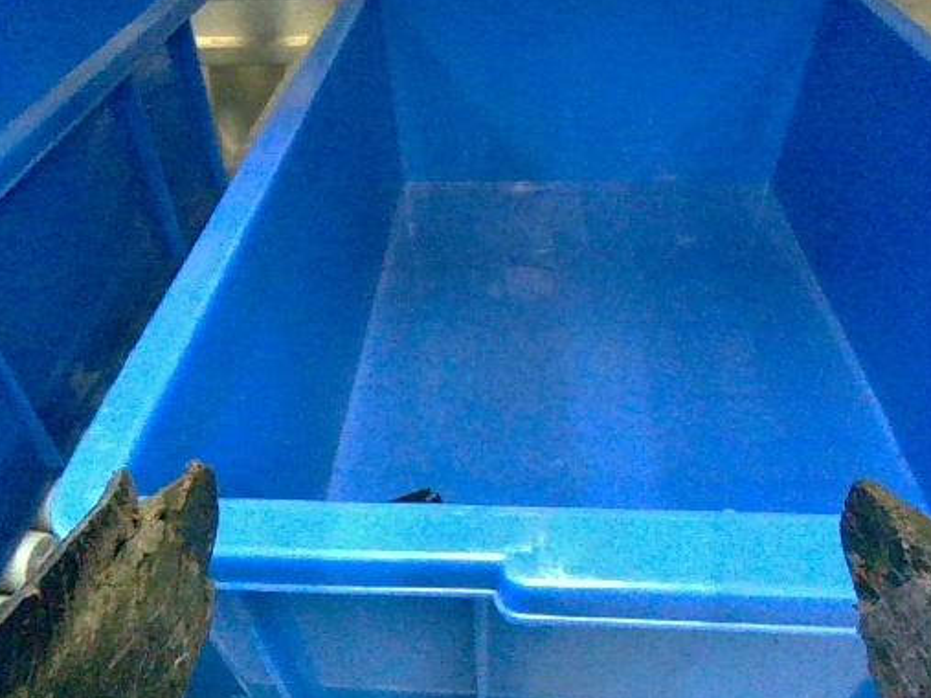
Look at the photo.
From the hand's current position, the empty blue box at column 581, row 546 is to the right.
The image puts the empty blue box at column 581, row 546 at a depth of 16 centimeters.
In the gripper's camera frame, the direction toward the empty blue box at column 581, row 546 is down.
